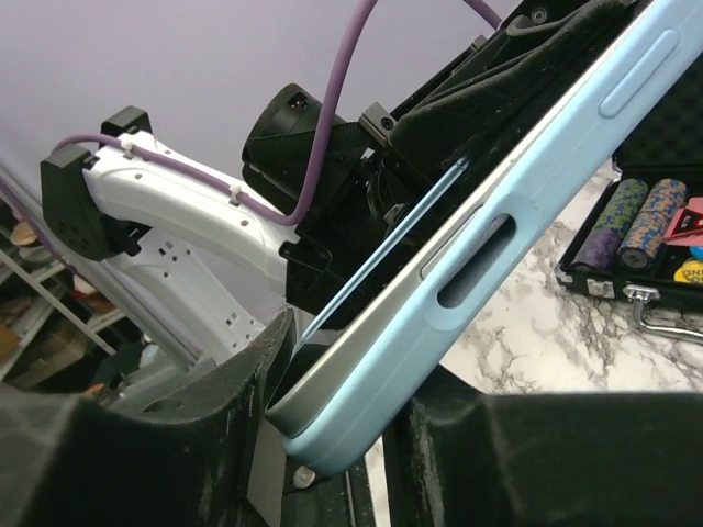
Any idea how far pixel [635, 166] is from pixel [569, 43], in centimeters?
about 62.8 cm
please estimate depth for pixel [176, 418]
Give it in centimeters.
about 6.6 cm
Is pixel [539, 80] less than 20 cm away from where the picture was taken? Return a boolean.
true
